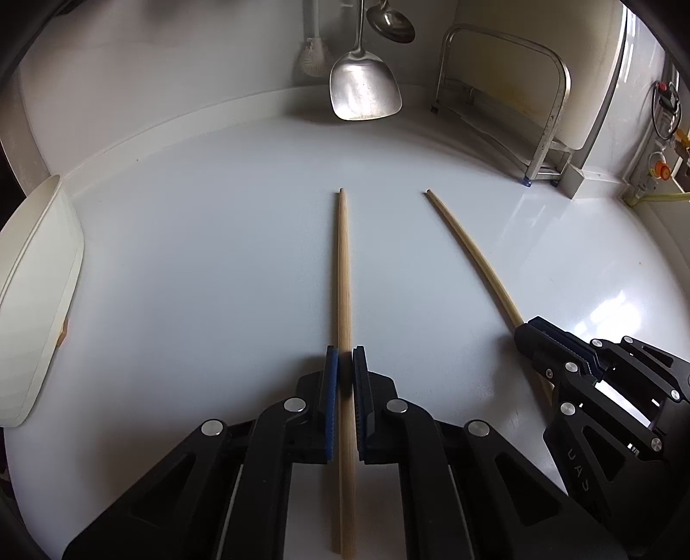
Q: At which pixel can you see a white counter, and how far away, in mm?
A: (194, 267), 163 mm
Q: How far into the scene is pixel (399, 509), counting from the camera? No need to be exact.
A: 88 mm.
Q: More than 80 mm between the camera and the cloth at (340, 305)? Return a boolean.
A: No cloth visible.
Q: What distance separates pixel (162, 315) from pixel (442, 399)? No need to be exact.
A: 174 mm.
